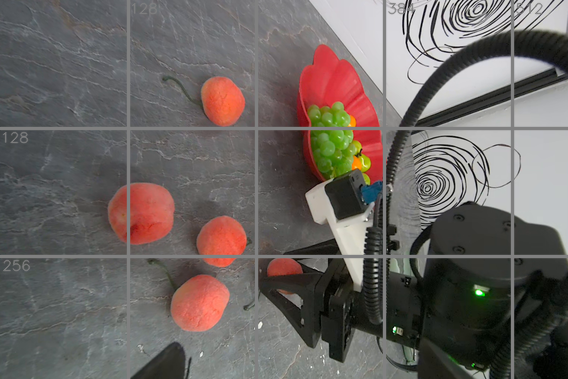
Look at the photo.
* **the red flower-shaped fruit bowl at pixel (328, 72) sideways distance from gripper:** right 4.8 centimeters
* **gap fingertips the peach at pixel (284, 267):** 17.5 centimeters
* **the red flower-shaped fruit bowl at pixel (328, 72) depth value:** 40.7 centimeters
